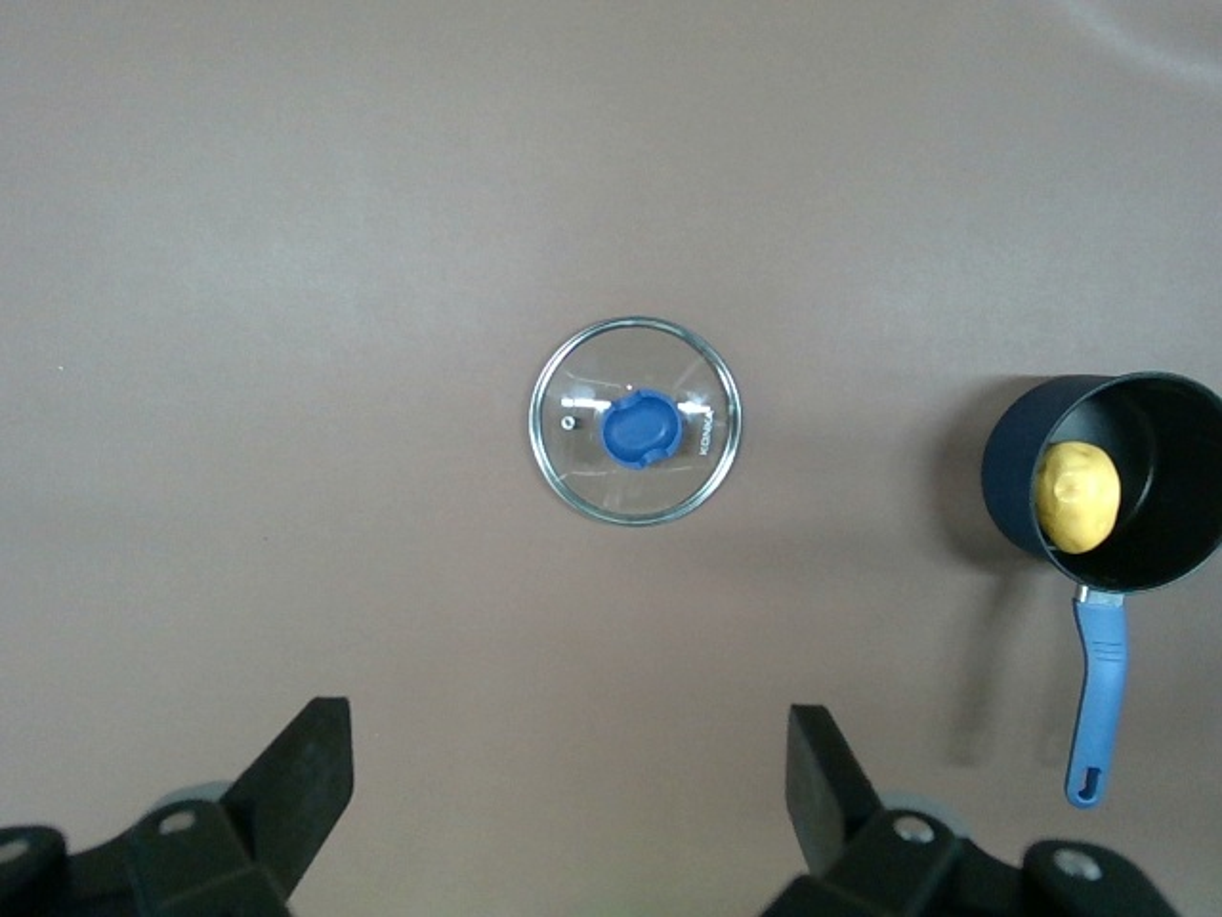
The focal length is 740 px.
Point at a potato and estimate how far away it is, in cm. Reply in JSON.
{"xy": [1074, 497], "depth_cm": 56.2}
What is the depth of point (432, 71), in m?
0.566
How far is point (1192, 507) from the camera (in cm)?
58.5
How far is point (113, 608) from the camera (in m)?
0.617
